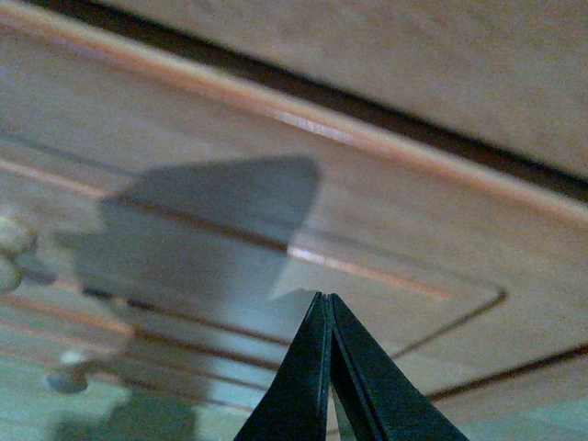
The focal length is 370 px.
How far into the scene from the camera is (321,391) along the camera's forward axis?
6.5 cm

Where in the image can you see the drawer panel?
(385, 210)

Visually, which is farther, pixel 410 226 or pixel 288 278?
pixel 288 278

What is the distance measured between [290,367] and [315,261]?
0.042 metres

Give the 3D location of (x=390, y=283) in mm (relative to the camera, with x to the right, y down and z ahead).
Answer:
(29, 18, 110)

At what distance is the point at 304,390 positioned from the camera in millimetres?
65

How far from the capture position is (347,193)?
0.281 feet

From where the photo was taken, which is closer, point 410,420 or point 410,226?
point 410,420

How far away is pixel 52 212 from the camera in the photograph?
0.373 feet

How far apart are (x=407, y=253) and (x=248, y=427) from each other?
6.0cm

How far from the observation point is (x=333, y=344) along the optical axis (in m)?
0.082

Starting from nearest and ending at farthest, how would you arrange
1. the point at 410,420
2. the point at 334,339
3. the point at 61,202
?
the point at 410,420 < the point at 334,339 < the point at 61,202

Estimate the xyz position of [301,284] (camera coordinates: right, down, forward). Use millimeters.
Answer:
(2, 19, 118)

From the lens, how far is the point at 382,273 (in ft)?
0.350

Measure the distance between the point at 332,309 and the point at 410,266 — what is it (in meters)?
0.027

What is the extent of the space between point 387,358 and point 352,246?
3.4 centimetres

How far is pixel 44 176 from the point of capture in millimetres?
101

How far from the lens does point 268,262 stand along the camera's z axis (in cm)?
11.2
